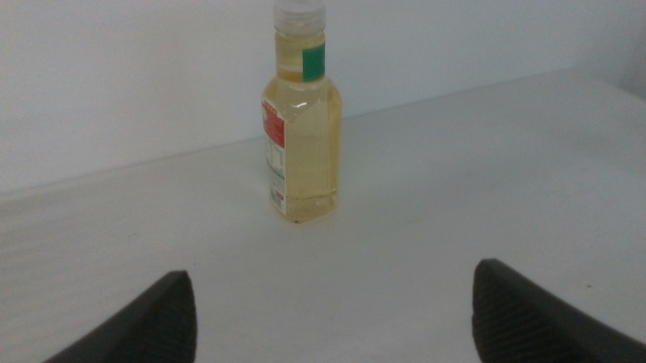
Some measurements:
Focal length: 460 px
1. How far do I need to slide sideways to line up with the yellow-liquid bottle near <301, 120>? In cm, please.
2.2 to the left
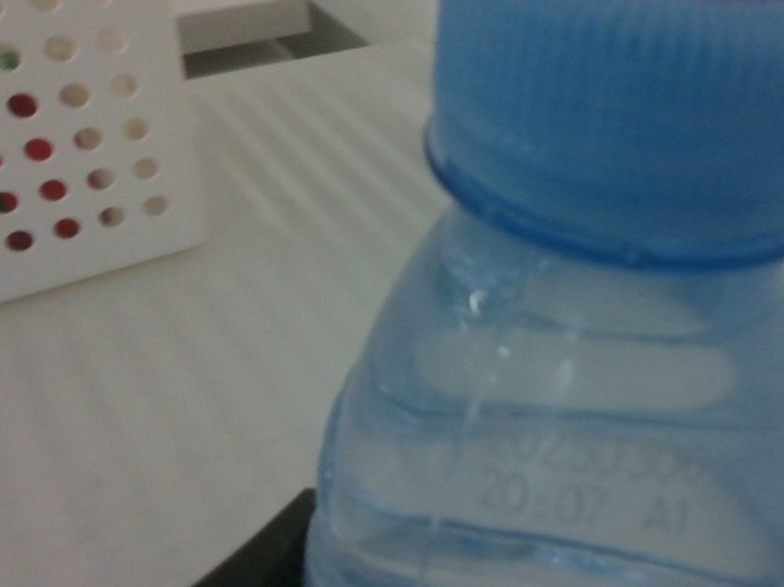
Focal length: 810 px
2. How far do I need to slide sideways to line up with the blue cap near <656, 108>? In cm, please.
5.6 to the right
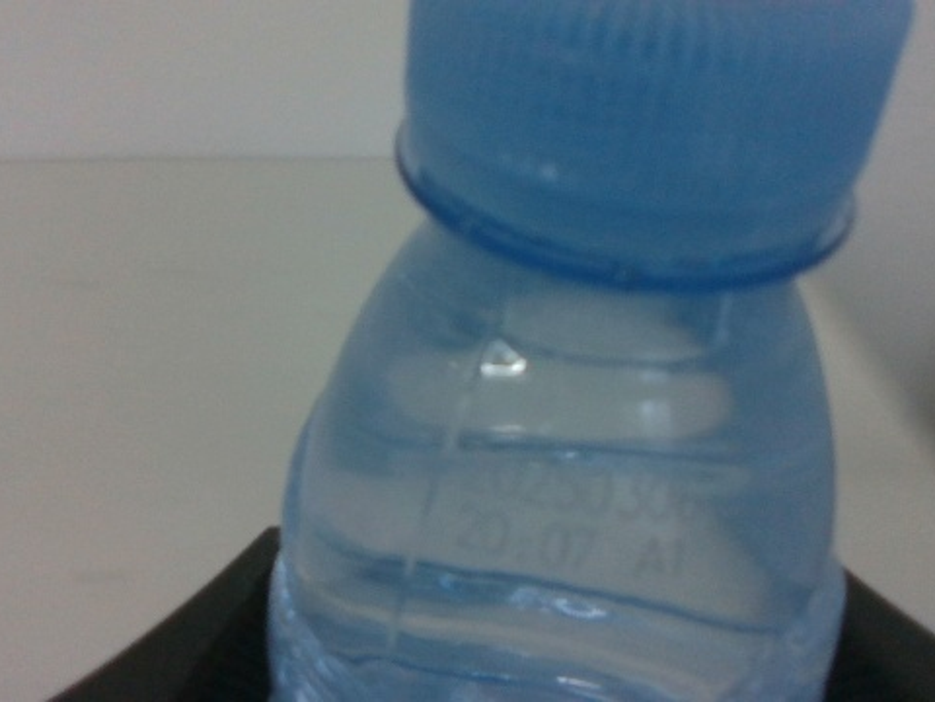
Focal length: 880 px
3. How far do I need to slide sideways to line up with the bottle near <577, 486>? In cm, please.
1.9 to the right
